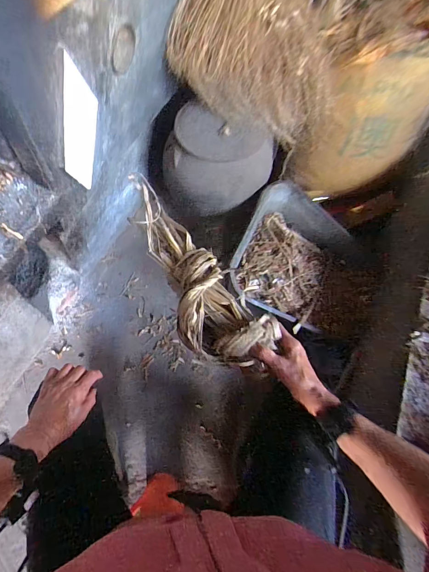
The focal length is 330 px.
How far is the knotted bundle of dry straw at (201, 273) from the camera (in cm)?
63.7
